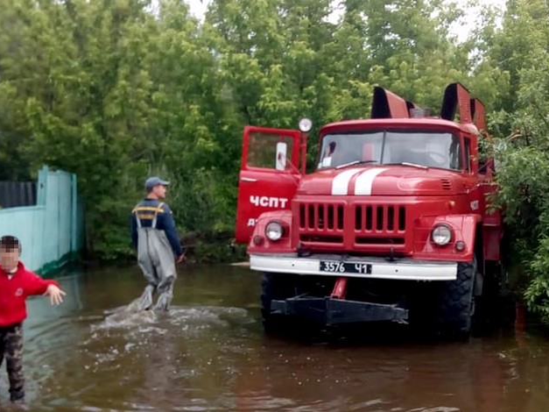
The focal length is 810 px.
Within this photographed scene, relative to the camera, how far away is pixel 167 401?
643 cm

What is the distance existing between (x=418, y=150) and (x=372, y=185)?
1278 millimetres

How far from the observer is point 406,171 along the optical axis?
885 centimetres

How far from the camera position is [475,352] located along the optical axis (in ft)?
27.1

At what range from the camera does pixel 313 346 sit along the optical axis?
8.62 metres

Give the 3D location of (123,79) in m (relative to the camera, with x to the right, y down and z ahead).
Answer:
(-3.26, -2.73, 17.39)

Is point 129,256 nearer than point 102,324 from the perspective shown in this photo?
No

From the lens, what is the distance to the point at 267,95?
15.7m

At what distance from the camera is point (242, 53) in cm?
1600

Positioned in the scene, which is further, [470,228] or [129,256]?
[129,256]

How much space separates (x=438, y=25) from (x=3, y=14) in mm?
10705

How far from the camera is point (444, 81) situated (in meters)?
15.7

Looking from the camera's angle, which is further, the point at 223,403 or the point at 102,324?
the point at 102,324

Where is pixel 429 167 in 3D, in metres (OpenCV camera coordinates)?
(1.78, -0.44, 9.22)

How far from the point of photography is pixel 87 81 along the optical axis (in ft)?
56.7

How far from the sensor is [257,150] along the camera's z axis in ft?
34.0

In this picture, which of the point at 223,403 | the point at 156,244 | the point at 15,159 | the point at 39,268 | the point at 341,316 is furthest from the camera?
the point at 15,159

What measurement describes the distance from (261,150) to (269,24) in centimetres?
669

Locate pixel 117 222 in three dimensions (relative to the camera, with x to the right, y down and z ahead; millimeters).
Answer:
(-3506, 362, 18053)

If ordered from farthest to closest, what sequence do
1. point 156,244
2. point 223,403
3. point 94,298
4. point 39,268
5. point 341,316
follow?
point 39,268 → point 94,298 → point 156,244 → point 341,316 → point 223,403

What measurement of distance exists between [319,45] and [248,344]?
10884 mm

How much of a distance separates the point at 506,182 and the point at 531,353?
6.53 feet

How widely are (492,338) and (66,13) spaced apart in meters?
13.1
